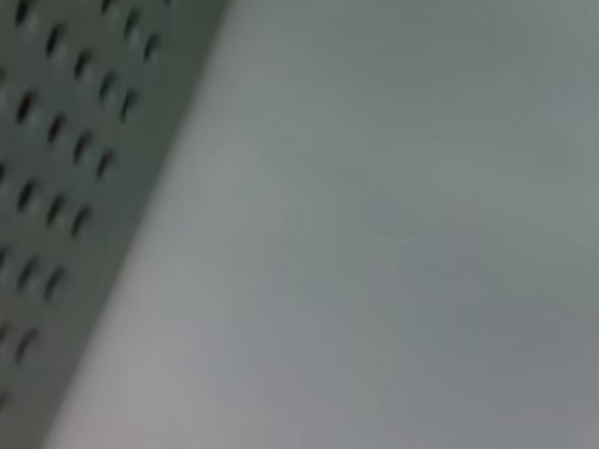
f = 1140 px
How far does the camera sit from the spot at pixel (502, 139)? 8.4 inches
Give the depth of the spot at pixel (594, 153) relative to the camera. 8.3 inches
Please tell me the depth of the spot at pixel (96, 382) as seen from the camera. 8.6 inches
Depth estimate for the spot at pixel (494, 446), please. 8.0 inches
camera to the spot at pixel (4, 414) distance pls 7.2 inches
